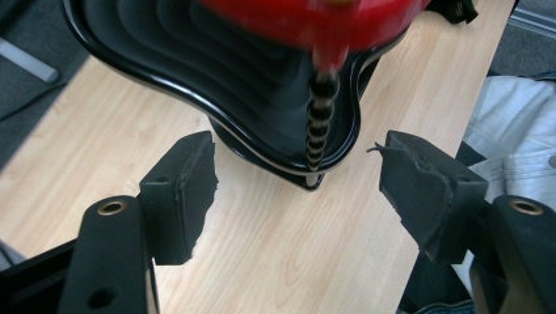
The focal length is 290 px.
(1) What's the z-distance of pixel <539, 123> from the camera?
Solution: 38.8 centimeters.
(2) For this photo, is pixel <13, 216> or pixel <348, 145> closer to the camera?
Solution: Pixel <348, 145>.
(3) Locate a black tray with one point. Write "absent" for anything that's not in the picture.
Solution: <217, 72>
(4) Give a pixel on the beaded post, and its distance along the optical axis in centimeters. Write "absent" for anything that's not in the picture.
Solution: <320, 111>, 16.6 centimeters
